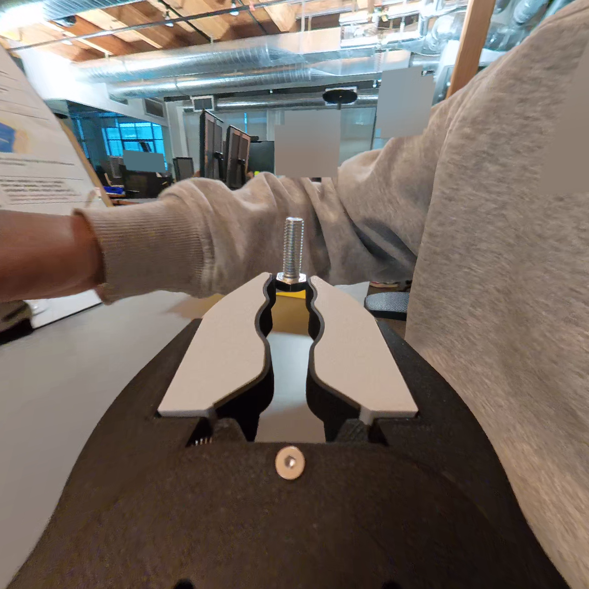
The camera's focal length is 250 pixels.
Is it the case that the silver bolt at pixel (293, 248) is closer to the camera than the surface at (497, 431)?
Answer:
Yes
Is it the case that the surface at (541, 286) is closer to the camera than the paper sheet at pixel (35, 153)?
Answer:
Yes
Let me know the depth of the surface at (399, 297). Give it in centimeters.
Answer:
About 48.5 cm
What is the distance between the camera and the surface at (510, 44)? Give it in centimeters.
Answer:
About 270.5 cm
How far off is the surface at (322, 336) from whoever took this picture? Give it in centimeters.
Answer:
About 8.6 cm
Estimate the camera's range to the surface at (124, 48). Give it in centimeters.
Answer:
About 478.3 cm
